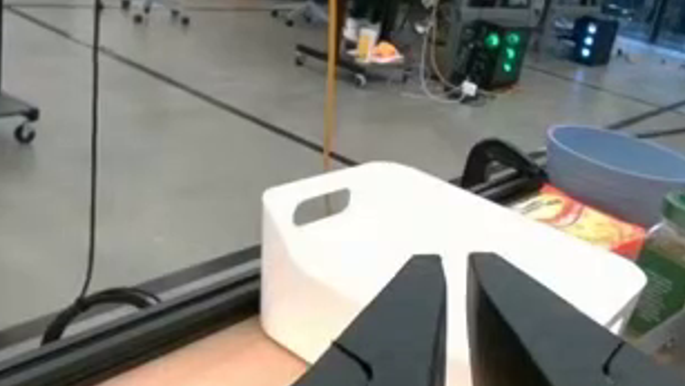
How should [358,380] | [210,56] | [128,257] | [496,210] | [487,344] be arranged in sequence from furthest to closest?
1. [210,56]
2. [128,257]
3. [496,210]
4. [487,344]
5. [358,380]

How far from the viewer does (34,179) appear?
2457 millimetres

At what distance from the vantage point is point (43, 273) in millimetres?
1957

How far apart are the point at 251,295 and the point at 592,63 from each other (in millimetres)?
5442

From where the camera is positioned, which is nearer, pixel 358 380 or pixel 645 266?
pixel 358 380

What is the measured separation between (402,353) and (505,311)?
0.02 m

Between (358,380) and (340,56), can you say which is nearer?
(358,380)

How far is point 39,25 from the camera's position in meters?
4.30

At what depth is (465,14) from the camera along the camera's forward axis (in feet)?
14.78

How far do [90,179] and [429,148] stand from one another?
5.176 feet

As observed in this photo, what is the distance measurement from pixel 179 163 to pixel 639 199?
92.40 inches

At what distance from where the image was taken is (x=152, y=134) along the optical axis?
3.01 metres

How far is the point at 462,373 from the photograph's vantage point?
1.076 feet

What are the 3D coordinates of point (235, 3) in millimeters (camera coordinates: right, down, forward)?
(-848, -1518, 5748)

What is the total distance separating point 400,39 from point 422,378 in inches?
187.93

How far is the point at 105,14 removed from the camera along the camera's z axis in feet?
15.87

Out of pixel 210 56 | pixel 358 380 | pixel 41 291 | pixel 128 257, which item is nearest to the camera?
pixel 358 380

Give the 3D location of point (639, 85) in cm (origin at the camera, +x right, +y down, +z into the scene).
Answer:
(214.0, -77.1, 504.9)

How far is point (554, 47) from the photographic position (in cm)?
559.6

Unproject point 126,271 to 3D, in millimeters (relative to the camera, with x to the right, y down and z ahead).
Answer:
(-591, 212, 2034)

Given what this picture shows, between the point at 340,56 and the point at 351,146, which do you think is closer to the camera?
the point at 351,146

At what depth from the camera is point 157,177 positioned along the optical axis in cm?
264.0

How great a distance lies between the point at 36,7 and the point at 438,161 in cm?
273.6
